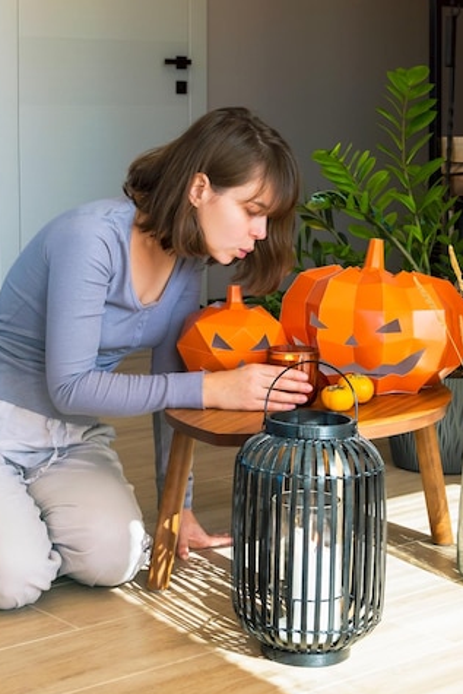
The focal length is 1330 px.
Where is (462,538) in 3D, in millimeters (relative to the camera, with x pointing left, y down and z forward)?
(-441, 366, 2540)

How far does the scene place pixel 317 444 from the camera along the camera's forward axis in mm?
2067

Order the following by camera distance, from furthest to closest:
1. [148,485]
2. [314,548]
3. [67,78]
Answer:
[67,78] > [148,485] > [314,548]

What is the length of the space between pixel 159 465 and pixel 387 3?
447 centimetres

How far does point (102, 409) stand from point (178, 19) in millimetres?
3778

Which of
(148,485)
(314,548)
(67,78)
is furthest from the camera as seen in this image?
(67,78)

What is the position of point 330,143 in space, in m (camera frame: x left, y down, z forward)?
(-0.49, -1.00, 6.55)

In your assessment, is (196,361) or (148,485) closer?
(196,361)

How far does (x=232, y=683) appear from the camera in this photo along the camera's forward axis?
2062 millimetres

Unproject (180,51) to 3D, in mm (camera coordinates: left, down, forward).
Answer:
(225, -1298, 5842)

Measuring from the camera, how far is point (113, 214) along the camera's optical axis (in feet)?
7.91

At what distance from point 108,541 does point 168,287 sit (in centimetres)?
49

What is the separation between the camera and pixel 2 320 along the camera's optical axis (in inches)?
100

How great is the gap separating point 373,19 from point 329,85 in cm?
45

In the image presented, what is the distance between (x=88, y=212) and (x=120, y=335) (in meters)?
0.25

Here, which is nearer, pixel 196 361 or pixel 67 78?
pixel 196 361

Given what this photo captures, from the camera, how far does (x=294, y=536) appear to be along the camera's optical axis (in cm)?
205

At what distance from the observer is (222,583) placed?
2.55 metres

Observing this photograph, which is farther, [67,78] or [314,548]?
[67,78]

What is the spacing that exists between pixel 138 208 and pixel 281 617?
2.63ft

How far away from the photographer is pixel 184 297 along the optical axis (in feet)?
8.52

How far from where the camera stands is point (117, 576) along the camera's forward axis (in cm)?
248

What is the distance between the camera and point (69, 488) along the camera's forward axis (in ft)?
8.18
